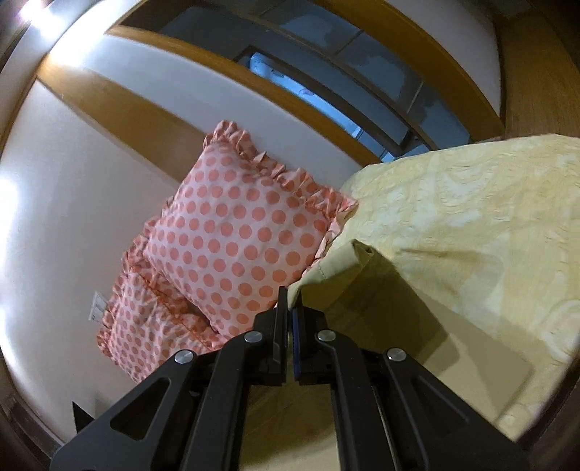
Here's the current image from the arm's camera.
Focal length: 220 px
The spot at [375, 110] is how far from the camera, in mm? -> 1411 millimetres or so.
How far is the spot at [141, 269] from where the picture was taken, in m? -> Somewhere near 0.539 metres.
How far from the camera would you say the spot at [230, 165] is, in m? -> Maybe 0.448 metres.
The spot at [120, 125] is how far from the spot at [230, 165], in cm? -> I'd say 52.9 centimetres.
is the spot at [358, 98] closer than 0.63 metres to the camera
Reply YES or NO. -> NO
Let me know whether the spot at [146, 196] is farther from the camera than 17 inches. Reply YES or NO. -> YES
